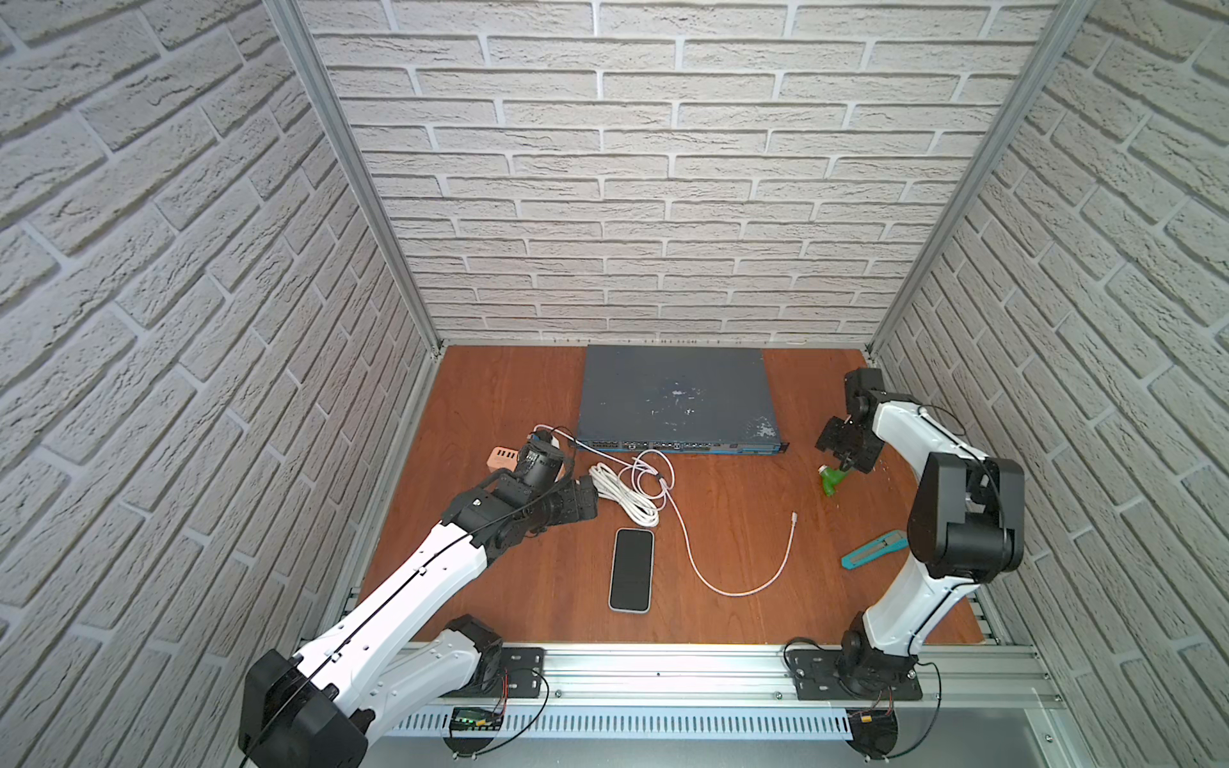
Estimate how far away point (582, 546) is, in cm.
89.5
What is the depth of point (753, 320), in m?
1.213
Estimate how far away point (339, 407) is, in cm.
86.9
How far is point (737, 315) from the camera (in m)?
1.197
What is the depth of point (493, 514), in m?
0.542
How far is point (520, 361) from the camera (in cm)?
119.8
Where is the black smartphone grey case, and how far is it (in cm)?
(631, 587), 83.6 cm
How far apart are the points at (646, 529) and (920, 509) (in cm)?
48.9
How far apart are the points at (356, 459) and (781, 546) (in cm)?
85.8
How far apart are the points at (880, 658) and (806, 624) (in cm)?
17.2
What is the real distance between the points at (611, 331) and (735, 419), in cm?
41.9
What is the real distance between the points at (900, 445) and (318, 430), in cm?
93.5
